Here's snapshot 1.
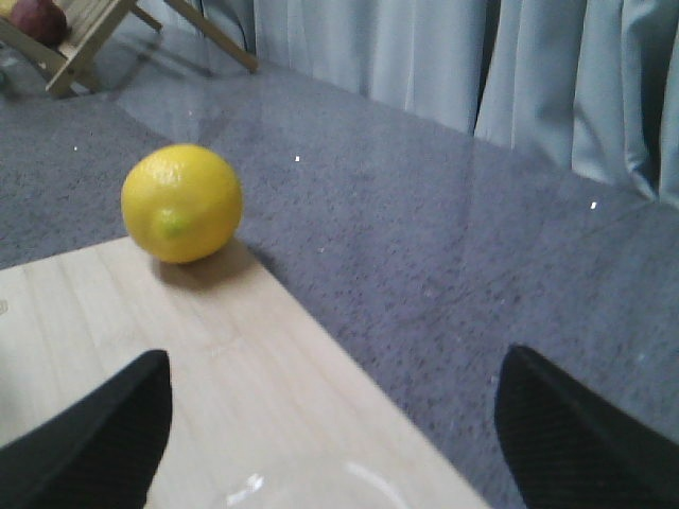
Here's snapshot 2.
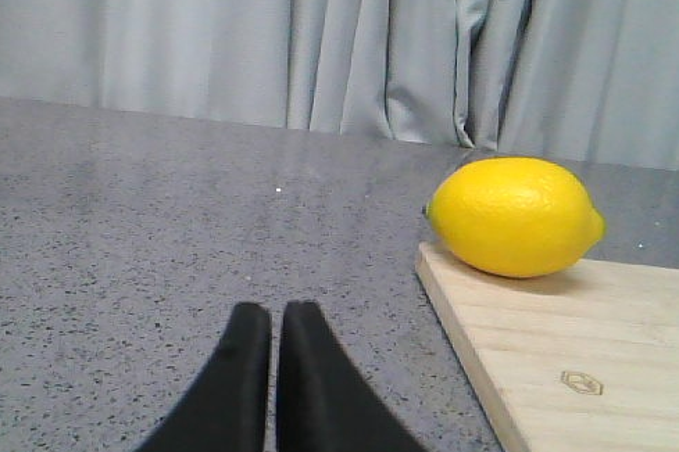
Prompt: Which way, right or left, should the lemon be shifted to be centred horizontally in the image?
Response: left

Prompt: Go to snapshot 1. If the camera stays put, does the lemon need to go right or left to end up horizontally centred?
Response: right

